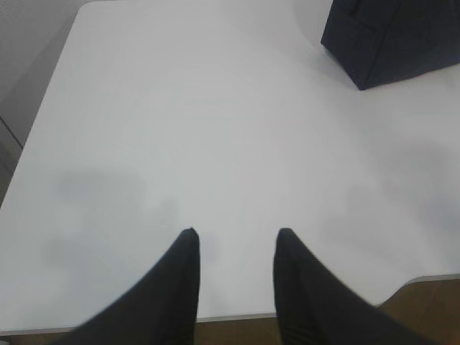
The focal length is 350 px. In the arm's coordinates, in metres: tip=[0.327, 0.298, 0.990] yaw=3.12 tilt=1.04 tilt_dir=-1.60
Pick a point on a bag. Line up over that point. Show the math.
Bag: pixel (384, 41)
Where the gripper would land: below the picture
Offset right in the picture ~ 0.196 m
Offset up in the picture ~ 0.362 m
Picture right, in the arm's axes = (cos(yaw), sin(yaw)) = (cos(3.12), sin(3.12)) = (-1.000, 0.022)
Picture up, in the arm's axes = (-sin(yaw), cos(yaw)) = (-0.022, -1.000)
Move = offset right * picture right + offset up * picture up = 0.196 * (-1.000, 0.022) + 0.362 * (-0.022, -1.000) = (-0.204, -0.358) m
New position = tip + move = (0.327, 0.298) + (-0.204, -0.358) = (0.123, -0.060) m
Distance to move = sqrt((-0.204)**2 + (-0.358)**2) = 0.412 m
Lined up to begin with (within 0.02 m)? 0.412 >= 0.02, so no
